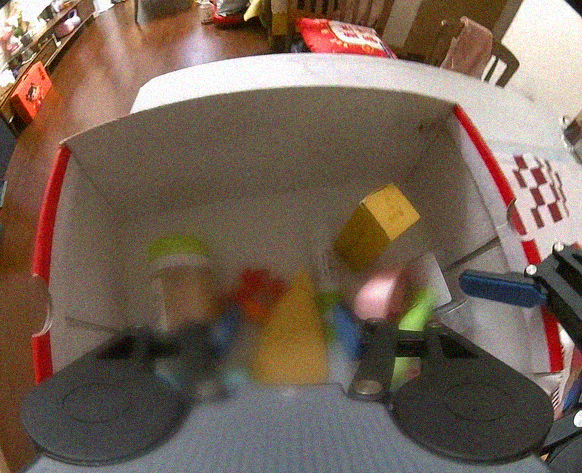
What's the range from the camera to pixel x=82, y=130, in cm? 117.1 centimeters
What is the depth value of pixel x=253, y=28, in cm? 165.3 centimeters
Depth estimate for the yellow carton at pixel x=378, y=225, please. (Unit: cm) 15.1 centimeters
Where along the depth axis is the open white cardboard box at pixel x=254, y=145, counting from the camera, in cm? 17.5 centimeters
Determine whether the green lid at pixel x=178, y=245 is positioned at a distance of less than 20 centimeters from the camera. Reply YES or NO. YES
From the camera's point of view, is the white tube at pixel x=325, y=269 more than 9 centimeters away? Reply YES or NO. YES
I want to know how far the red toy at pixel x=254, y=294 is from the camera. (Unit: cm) 18.6 centimeters
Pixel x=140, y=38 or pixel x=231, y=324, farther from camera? pixel x=140, y=38
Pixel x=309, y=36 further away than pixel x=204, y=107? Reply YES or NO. YES
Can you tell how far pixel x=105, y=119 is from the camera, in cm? 120.9 centimeters
